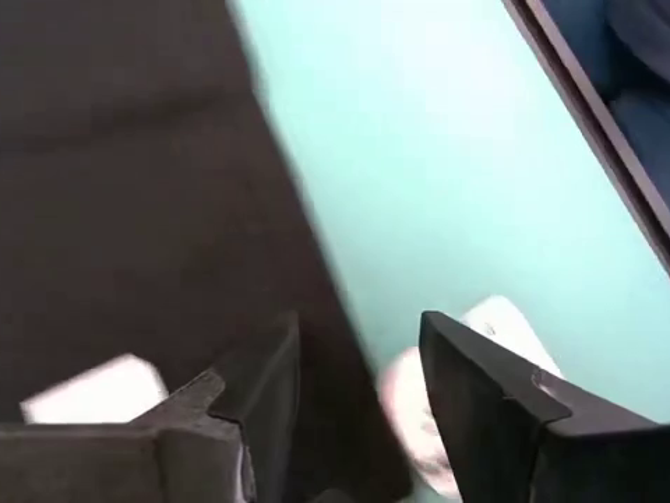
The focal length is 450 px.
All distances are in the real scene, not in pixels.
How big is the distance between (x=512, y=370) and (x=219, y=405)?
47 mm

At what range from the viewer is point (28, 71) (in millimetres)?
129

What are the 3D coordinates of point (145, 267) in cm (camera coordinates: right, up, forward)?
(-5.1, -0.4, 12.0)

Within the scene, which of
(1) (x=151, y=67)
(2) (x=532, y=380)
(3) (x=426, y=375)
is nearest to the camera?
(2) (x=532, y=380)

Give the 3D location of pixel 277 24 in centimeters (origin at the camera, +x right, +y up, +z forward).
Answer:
(-2.1, 8.0, 15.8)

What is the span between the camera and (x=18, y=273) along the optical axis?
0.112 meters

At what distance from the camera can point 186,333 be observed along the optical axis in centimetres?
11.7

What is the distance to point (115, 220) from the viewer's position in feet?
0.400

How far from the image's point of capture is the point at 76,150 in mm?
125

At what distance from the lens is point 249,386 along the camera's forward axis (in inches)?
2.68

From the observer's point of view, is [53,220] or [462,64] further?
[462,64]

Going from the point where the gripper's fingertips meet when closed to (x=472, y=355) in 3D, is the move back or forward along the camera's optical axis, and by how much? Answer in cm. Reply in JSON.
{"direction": "back", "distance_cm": 2.9}

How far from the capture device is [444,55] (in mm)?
173

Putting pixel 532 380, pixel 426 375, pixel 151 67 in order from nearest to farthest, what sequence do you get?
pixel 532 380 → pixel 426 375 → pixel 151 67

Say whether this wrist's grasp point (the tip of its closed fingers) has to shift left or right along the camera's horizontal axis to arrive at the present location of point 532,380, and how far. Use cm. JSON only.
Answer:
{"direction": "right", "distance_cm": 2.5}

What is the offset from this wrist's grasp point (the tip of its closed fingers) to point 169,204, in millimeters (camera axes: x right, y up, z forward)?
(-53, 34, 18)

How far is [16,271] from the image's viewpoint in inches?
4.39

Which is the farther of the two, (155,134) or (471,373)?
(155,134)

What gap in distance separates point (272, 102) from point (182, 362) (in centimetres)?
8.6

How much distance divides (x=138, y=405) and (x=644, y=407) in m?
0.152

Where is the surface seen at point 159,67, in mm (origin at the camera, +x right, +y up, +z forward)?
(-55, 58, 141)

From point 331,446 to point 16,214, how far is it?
103 millimetres

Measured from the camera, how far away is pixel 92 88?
0.132m

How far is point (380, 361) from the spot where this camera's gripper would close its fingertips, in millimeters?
23

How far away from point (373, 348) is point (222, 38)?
112 mm

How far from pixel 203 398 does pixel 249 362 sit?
0.044 ft

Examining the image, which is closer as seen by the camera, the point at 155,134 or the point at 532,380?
the point at 532,380
